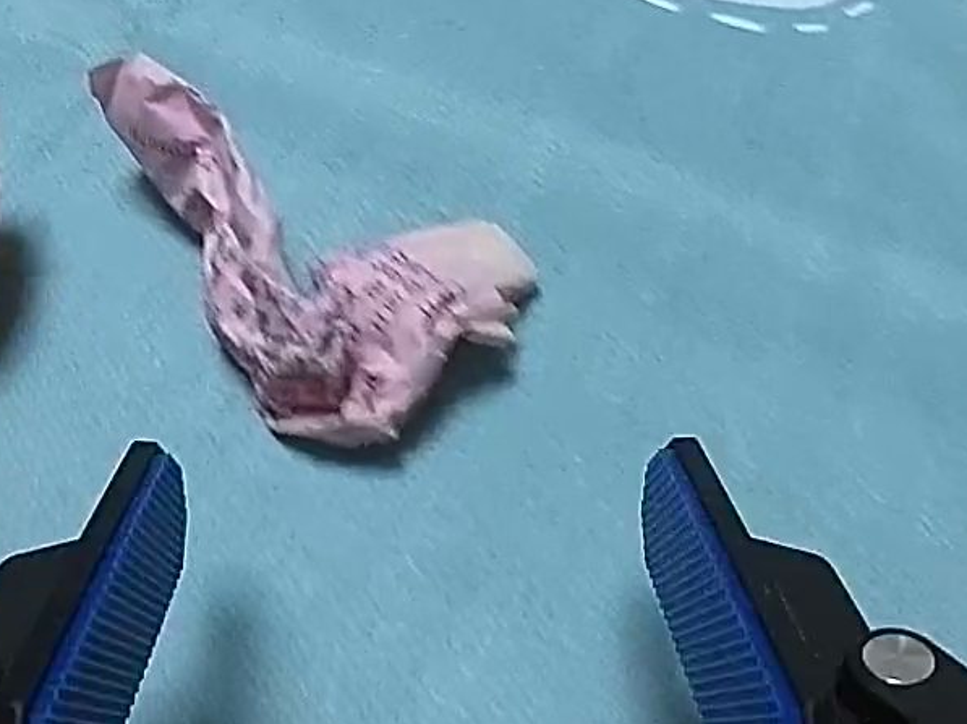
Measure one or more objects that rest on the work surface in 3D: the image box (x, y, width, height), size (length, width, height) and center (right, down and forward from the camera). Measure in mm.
pink crumpled paper: [89, 55, 447, 392], [82, 44, 28], [-36, -15, 162] mm

